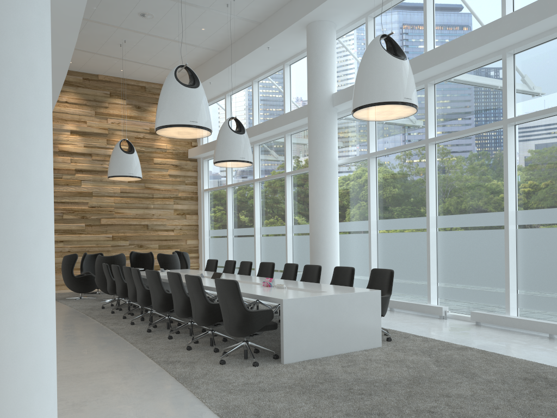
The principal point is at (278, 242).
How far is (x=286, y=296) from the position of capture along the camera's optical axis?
566 cm

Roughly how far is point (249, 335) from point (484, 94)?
5.66 m

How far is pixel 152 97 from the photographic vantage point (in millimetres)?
16006

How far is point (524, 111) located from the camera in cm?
731

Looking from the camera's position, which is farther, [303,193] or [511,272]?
[303,193]

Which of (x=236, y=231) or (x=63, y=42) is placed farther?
(x=236, y=231)

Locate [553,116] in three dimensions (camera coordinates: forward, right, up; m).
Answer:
(6.90, 3.93, 1.81)

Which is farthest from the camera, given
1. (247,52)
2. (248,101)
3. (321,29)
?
(248,101)

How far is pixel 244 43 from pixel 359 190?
510 centimetres

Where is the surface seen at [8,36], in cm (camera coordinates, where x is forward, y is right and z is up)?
(269, -150, 115)

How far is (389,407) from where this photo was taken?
3.94 m

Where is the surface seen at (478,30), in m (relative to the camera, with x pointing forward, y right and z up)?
(7.35, 3.05, 3.22)

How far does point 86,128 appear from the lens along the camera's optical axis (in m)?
14.9

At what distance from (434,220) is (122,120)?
10909 mm

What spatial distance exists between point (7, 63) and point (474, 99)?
289 inches

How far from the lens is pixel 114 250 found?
50.5 feet

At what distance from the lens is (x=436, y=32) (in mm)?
8765

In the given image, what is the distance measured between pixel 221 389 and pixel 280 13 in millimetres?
9319

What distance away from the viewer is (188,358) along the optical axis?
573 cm

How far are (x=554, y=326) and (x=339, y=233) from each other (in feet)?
17.8

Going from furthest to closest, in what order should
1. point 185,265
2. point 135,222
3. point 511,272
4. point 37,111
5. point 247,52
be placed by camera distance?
point 135,222
point 185,265
point 247,52
point 511,272
point 37,111

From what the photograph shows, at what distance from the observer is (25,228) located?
2.75 metres

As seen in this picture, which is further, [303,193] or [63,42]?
[303,193]
